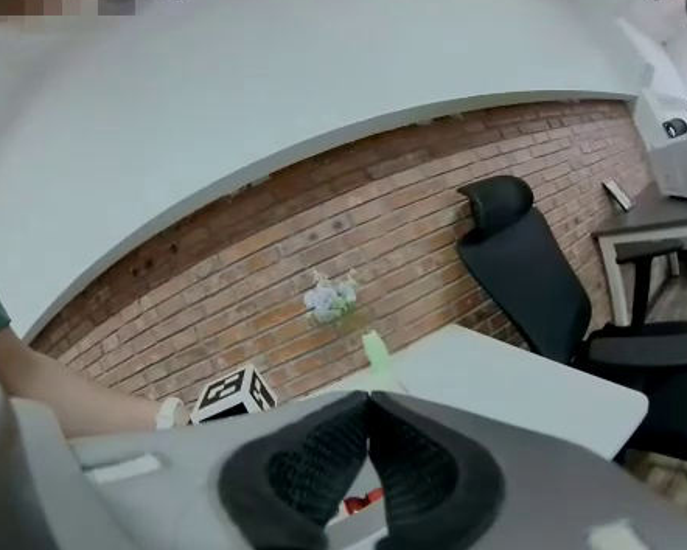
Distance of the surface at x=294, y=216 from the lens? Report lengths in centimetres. Approximately 72.9 centimetres
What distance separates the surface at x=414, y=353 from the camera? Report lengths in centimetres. Approximately 65.0 centimetres
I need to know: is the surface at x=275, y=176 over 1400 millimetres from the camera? No
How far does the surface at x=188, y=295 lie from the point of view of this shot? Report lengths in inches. Approximately 28.3 inches
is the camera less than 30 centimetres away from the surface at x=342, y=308 No
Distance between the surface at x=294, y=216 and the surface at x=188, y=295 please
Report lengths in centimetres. Approximately 44.0 centimetres
